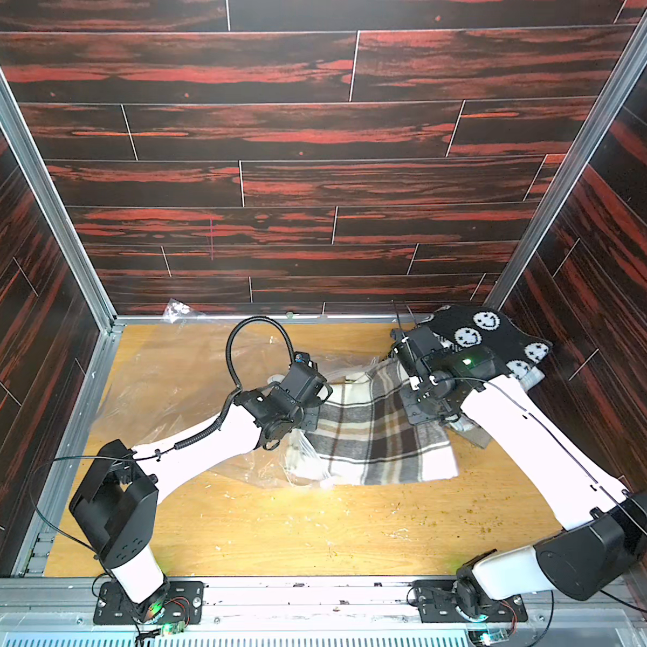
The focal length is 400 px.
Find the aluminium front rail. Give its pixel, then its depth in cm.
(235, 613), 74.4 cm
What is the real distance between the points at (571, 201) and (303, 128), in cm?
63.8
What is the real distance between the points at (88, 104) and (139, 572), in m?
0.860
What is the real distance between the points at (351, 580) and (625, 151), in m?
0.984
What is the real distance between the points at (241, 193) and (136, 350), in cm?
53.8
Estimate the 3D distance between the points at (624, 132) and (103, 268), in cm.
123.1
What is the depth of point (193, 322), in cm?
121.8
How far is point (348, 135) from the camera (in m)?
0.820
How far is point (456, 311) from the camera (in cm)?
108.1
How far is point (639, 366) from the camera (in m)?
0.725
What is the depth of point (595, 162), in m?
0.844
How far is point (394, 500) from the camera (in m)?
0.879
